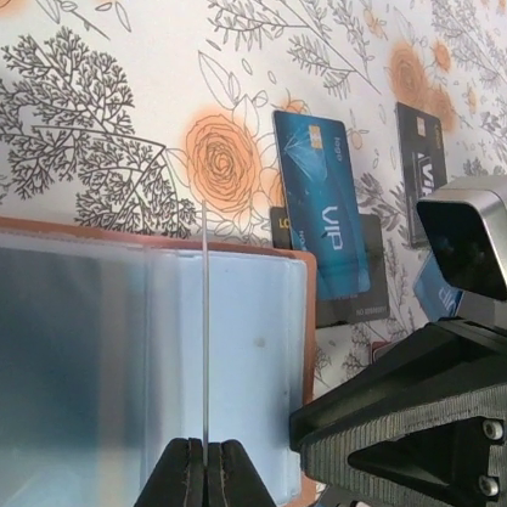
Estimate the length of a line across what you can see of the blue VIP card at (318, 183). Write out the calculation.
Actual span ≈ 8.6 cm
Opposite edges: (306, 115), (338, 297)
Apparent span = sqrt((338 - 306)^2 + (297 - 115)^2) = 185 px
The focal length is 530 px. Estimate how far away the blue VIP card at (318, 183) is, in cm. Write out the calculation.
Depth = focal length * actual span / apparent span = 530 * 8.6 / 185 = 24.6 cm
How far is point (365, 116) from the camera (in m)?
0.278
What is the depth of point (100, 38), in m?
0.177
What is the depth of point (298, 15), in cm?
24.9
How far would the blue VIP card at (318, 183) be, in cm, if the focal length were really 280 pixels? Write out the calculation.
Depth = focal length * actual span / apparent span = 280 * 8.6 / 185 = 13.0 cm
